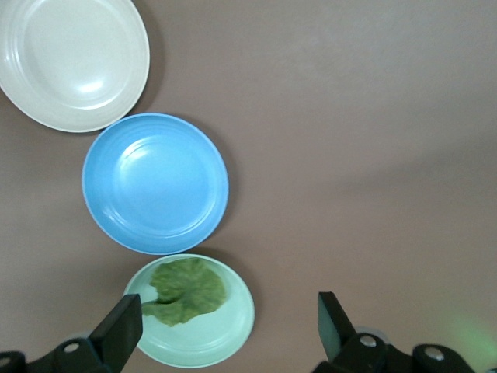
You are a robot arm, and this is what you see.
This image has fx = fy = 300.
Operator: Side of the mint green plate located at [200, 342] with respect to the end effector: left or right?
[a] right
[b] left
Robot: [b] left
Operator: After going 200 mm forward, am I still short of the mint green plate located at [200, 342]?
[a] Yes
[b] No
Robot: [a] Yes
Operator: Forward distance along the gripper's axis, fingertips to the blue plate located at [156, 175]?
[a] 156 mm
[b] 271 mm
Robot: [b] 271 mm
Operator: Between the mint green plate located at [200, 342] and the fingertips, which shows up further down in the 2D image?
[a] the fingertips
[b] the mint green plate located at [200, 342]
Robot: [b] the mint green plate located at [200, 342]
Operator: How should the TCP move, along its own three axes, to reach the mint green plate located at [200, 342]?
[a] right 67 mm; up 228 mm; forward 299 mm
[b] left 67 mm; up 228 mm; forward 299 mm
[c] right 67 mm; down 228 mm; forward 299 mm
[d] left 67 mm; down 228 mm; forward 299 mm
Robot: [d] left 67 mm; down 228 mm; forward 299 mm
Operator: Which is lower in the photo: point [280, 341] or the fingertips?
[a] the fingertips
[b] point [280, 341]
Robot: [b] point [280, 341]
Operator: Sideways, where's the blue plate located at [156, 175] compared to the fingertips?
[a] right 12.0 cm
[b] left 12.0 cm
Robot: [b] left 12.0 cm
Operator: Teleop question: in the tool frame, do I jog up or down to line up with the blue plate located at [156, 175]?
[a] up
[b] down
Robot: [a] up
